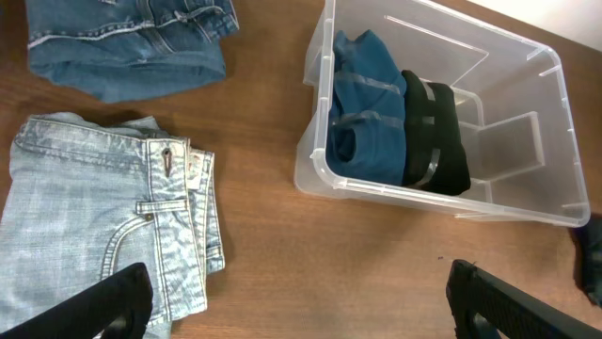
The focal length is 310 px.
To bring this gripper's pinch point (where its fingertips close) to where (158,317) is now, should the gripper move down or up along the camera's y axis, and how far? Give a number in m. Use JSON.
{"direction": "down", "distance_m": 0.119}

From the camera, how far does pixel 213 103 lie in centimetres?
41.7

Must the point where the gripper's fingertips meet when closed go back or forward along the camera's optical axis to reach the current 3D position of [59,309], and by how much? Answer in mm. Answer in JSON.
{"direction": "back", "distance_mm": 30}

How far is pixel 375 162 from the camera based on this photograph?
0.379m

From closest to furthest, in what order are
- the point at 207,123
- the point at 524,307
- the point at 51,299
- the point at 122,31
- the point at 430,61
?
1. the point at 524,307
2. the point at 51,299
3. the point at 122,31
4. the point at 207,123
5. the point at 430,61

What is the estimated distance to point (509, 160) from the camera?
50.9cm

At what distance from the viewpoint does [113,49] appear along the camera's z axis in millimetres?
328

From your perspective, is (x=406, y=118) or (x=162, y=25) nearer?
(x=162, y=25)

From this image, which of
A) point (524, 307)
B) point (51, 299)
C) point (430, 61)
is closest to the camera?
point (524, 307)

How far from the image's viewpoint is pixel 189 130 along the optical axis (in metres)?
0.396

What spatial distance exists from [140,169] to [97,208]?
57 millimetres

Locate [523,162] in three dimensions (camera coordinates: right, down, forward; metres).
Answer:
(0.356, -0.012, 0.487)

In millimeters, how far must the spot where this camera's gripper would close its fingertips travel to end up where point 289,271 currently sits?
310

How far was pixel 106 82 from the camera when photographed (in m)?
0.350

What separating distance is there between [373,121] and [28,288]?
40.5 centimetres

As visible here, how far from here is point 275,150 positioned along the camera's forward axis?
1.403ft

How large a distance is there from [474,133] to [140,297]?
598mm

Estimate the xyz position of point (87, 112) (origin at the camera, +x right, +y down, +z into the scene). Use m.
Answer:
(-0.257, -0.069, 0.361)

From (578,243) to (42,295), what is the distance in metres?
0.821

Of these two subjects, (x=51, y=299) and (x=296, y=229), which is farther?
(x=296, y=229)

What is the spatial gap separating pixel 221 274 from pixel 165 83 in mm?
247

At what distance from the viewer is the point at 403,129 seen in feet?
1.400

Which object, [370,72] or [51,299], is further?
[370,72]

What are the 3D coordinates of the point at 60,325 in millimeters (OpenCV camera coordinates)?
(-49, 31, 61)

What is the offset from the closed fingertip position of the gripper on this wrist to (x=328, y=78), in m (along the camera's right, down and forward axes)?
(0.029, -0.132, 0.234)

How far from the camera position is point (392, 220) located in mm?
457

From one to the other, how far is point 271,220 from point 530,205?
1.313 ft
